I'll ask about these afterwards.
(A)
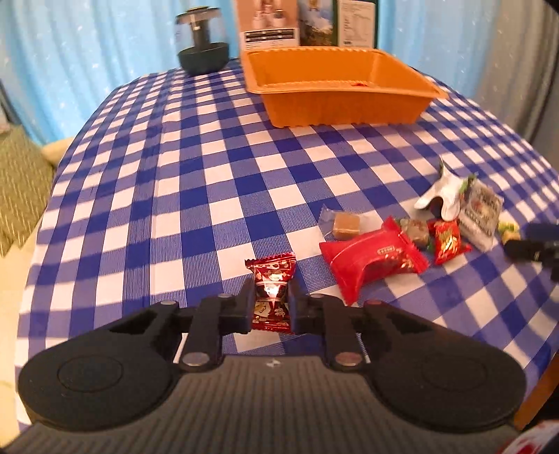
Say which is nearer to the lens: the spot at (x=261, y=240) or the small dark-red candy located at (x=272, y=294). small dark-red candy located at (x=272, y=294)
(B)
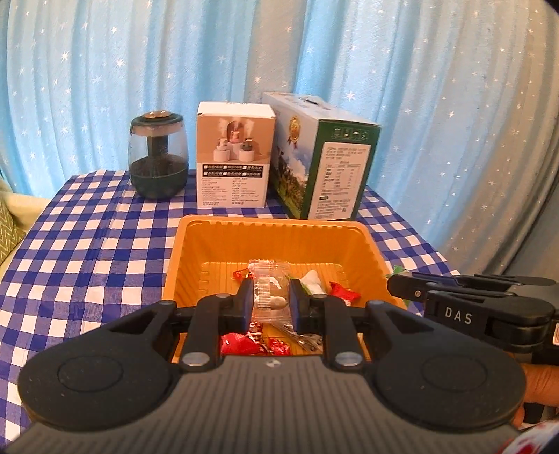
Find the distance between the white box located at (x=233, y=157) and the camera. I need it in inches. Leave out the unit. 17.5
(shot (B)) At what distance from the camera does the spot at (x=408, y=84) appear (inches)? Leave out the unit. 24.5
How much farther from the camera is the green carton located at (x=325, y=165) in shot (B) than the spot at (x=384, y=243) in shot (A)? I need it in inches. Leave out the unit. 9.5
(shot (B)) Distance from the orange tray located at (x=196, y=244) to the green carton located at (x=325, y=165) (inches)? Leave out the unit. 9.1
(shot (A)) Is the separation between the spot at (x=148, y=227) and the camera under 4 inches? No.
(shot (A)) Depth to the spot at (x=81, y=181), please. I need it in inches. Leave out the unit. 10.8
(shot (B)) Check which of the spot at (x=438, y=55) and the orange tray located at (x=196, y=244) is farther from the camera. spot at (x=438, y=55)
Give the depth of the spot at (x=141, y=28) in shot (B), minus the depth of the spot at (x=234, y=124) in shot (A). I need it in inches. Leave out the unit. 6.7
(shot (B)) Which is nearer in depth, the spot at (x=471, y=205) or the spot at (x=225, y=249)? spot at (x=225, y=249)
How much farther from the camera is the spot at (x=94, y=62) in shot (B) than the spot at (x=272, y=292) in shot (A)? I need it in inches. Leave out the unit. 15.9
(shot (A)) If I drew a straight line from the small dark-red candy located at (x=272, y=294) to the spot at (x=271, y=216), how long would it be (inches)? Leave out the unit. 3.6
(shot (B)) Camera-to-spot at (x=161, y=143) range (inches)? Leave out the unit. 17.5
